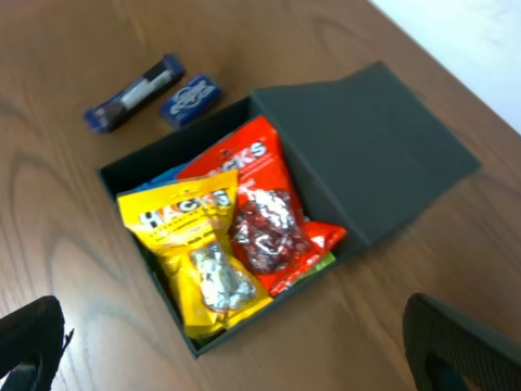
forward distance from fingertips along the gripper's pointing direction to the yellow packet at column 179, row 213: 0.209 meters.
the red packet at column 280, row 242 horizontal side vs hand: Right.
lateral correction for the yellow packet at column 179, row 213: Left.
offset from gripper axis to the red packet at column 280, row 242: Right 0.050 meters, down 0.115 meters.
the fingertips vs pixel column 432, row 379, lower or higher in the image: Higher.
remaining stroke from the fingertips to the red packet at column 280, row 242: 0.222 meters.
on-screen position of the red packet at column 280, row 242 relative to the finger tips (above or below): Above.
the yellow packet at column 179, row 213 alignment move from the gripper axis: Left 0.045 meters, down 0.077 meters.
